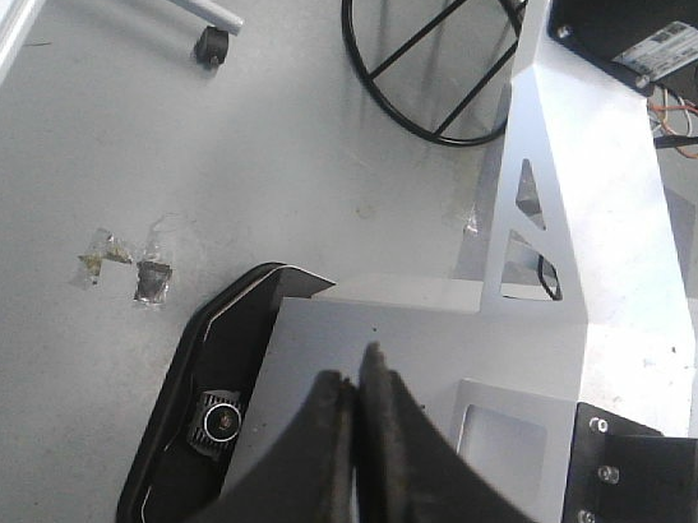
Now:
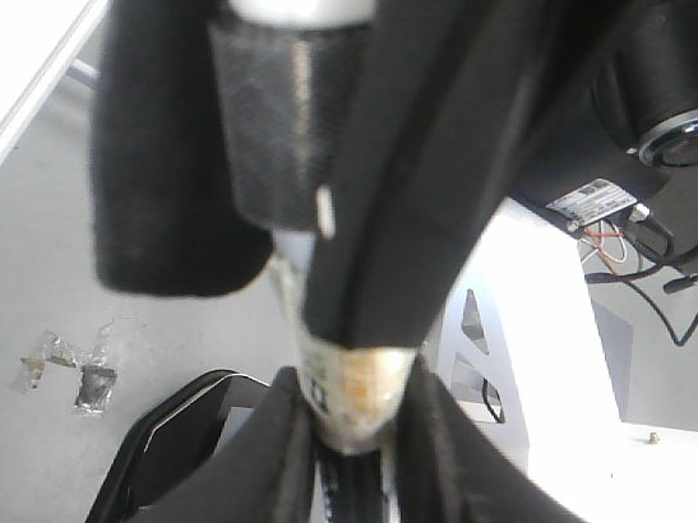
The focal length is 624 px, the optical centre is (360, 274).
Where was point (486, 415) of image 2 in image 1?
[542, 293]
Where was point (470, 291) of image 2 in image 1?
[526, 161]
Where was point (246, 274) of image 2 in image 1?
moved
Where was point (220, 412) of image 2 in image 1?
[272, 303]
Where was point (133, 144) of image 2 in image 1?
moved
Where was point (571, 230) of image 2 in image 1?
[640, 86]
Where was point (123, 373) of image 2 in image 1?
[177, 267]
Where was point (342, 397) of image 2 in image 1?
moved
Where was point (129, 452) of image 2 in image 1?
[189, 342]
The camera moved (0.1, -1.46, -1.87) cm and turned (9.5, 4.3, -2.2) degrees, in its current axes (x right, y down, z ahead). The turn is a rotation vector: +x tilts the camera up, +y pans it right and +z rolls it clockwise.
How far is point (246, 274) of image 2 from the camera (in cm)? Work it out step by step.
Match in image 1: it moved, so can't triangulate
Depth by eye: about 9.8 cm
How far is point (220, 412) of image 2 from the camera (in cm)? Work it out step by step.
Match in image 1: (272, 303)
Lens distortion: small
With the camera's turn undone = (272, 303) rotated by (-9.5, -4.3, 2.2) degrees = (218, 405)
Shift in y = 405 - 412 = -7 px, too small to triangulate
Depth by eye: about 95.1 cm
